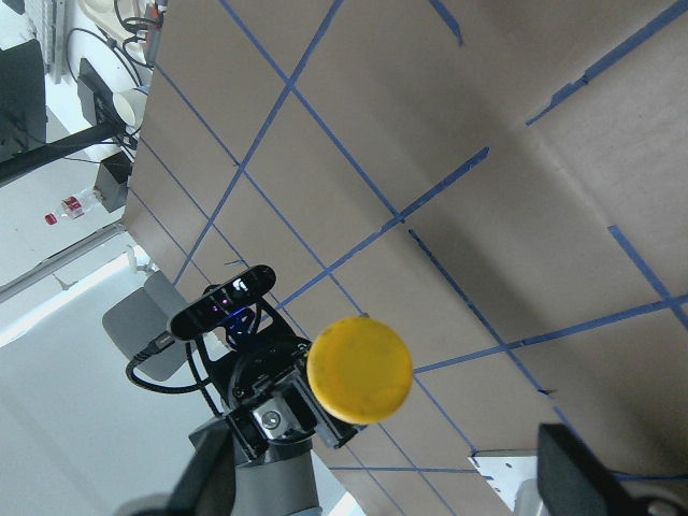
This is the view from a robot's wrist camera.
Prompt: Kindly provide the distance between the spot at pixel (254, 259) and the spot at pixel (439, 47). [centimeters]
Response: Around 64.9 centimeters.

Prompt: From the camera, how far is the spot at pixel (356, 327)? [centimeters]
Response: Around 25.5 centimeters.

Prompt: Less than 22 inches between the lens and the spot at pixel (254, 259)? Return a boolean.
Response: False

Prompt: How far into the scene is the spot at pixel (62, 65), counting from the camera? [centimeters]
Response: Around 125.2 centimeters.

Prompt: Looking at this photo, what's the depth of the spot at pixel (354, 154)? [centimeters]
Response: Around 68.9 centimeters.

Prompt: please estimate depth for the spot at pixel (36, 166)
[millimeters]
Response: Around 1155 millimeters.

